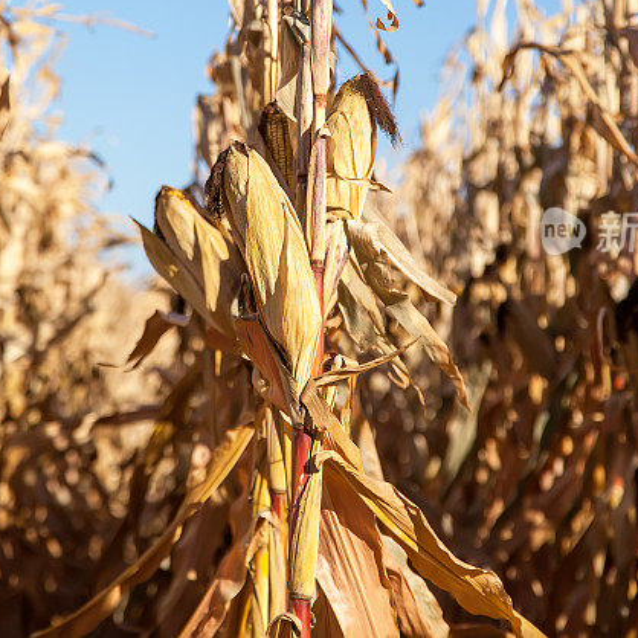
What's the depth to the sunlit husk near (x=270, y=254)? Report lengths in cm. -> Around 138.6 cm
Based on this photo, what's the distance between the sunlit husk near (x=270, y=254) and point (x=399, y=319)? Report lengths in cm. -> Around 19.0 cm
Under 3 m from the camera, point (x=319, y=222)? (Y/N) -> Y
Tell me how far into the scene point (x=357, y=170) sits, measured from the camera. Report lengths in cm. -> Around 144.6 cm
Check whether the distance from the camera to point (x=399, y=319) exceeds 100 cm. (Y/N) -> Y
